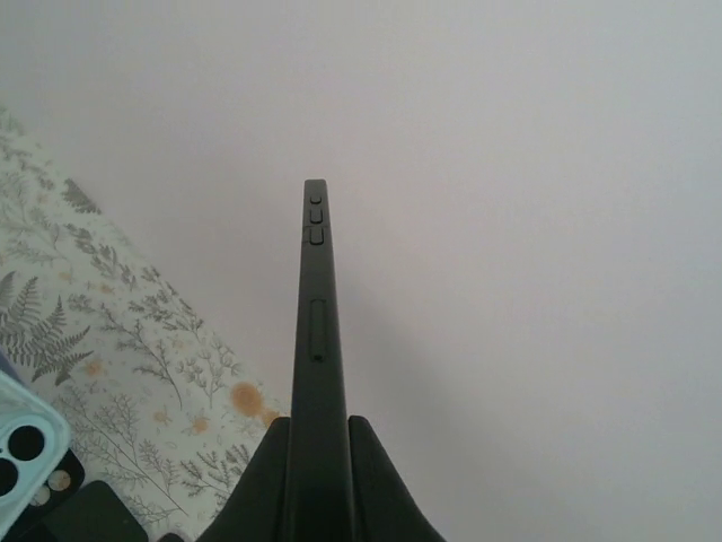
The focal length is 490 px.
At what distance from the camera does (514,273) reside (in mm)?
403

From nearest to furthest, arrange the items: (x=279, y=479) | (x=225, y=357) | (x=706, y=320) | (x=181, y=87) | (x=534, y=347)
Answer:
(x=279, y=479)
(x=706, y=320)
(x=534, y=347)
(x=181, y=87)
(x=225, y=357)

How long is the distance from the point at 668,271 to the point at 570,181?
93 millimetres

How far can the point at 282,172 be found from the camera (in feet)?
1.467

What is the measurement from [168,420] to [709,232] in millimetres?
463

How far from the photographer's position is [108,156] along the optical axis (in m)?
0.520

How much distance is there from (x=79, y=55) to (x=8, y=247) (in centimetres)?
21.5

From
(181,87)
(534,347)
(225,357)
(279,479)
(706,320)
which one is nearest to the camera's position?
(279,479)

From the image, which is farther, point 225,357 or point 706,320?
point 225,357

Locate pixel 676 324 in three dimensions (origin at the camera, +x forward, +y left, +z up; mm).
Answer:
(372, -228, -39)

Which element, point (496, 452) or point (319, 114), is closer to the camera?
point (319, 114)

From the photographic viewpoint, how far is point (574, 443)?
435 mm

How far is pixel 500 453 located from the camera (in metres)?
0.467

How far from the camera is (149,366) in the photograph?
472 mm

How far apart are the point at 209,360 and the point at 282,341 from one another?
86 millimetres

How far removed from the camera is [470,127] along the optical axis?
37.5cm

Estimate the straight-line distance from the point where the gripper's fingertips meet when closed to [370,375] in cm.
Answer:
40.3

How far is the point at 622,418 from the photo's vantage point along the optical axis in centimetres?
41.2

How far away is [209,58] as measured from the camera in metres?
0.434

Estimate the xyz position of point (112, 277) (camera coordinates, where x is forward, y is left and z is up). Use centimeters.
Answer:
(50.6, 27.3, -0.7)

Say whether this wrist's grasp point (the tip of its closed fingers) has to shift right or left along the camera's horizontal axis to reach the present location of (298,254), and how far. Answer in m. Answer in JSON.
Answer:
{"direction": "left", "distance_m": 0.056}

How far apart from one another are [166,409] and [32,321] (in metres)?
0.149

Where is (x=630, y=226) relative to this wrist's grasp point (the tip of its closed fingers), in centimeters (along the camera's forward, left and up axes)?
(26.5, -19.6, 6.6)

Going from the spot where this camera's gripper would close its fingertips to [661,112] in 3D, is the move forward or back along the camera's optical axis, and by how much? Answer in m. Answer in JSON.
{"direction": "forward", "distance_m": 0.234}

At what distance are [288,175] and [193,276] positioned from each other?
0.178 metres

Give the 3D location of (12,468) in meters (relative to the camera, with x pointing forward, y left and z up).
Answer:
(0.208, 0.161, -0.091)

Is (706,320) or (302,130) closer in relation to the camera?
(706,320)
